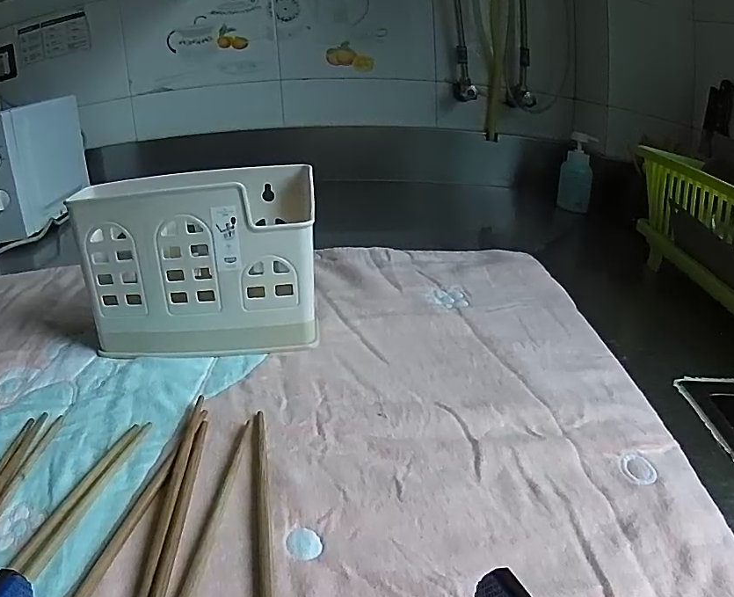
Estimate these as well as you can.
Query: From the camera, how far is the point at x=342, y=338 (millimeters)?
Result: The depth is 468 millimeters.
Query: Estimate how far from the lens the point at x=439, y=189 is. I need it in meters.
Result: Roughly 1.126 meters from the viewpoint.
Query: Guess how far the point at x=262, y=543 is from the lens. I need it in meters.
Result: Somewhere near 0.254 meters.
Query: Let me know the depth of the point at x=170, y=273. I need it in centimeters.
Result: 40.8 centimeters, roughly.
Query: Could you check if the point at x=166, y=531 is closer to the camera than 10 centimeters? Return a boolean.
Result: False
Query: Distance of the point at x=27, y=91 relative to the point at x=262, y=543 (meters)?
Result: That's roughly 1.231 meters.
